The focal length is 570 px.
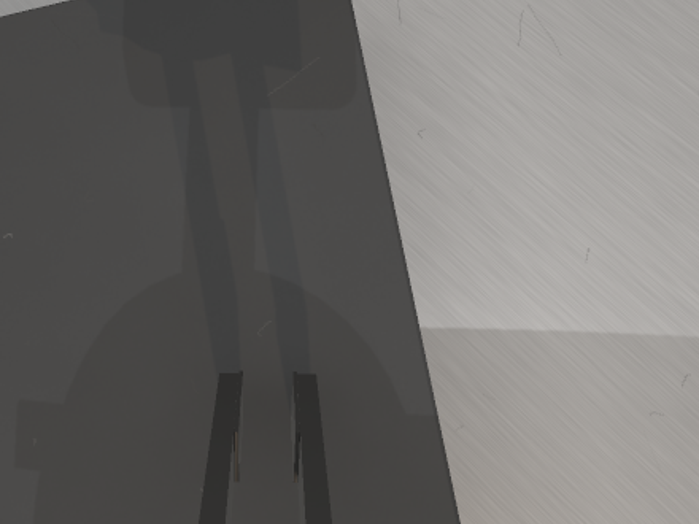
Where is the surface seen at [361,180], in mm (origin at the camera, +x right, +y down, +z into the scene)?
(2, -17, 119)

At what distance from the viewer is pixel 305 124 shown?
0.120 metres

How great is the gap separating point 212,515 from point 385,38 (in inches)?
4.99

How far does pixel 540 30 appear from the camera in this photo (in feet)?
0.513

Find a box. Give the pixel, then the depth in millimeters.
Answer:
(67,337), 115 millimeters

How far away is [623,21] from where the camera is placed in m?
0.157

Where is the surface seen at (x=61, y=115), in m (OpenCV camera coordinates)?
(-0.065, -0.033, 0.120)

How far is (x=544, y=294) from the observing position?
14.9 centimetres

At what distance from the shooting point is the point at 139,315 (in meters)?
0.116

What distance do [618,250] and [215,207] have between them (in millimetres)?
99

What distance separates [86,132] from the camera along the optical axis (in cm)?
12.0

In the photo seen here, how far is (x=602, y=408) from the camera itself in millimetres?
146

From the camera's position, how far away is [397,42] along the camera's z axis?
0.513 feet

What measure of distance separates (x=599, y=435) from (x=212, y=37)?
12.9 cm

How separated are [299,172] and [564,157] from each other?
2.89 inches
